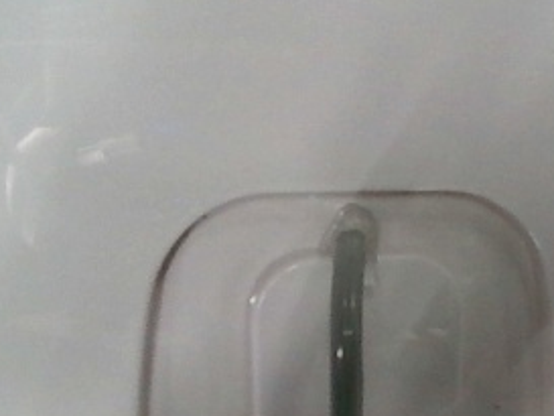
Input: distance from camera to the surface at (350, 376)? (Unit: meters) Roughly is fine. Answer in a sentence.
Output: Measured from the camera, the surface at (350, 376) is 0.16 m away.
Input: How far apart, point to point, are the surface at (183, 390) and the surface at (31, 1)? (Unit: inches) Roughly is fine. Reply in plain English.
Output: Straight-line distance, the surface at (183, 390) to the surface at (31, 1): 3 in.
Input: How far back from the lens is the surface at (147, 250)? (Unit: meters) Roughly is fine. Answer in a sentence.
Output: From the viewpoint of this photo, the surface at (147, 250) is 0.18 m away.
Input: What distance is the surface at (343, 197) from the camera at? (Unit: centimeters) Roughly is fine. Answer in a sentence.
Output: From the lens, the surface at (343, 197) is about 17 cm away.
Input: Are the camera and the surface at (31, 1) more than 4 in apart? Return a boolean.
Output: True
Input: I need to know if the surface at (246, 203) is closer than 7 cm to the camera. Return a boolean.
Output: False
